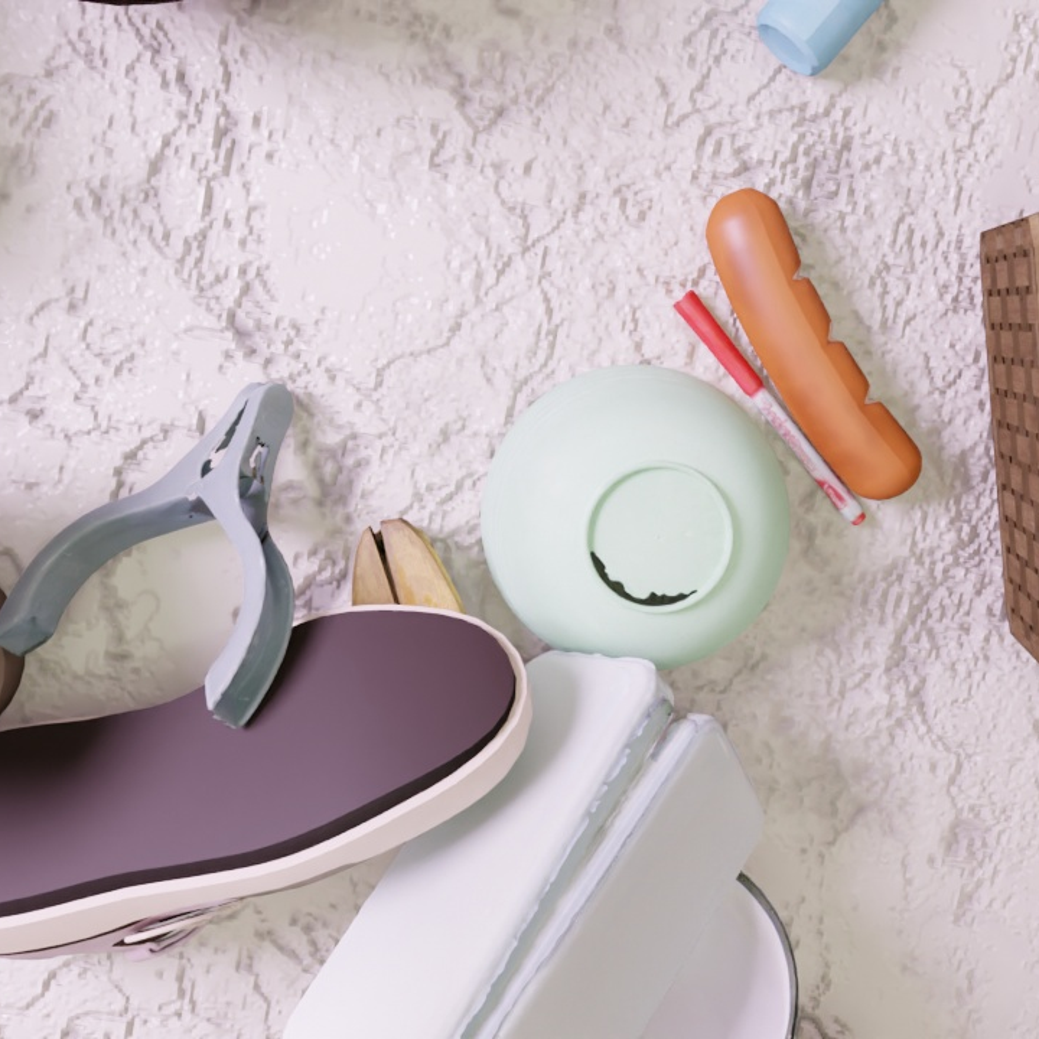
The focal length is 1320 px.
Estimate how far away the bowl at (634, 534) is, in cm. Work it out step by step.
Edge pixels: (480, 517), (790, 517)
True span ≈ 14.2 cm
Span in pixels = 790 - 480 = 310 px
Depth = focal length · true span / span in pixels = 1320 · 14.2 / 310 = 60.5 cm
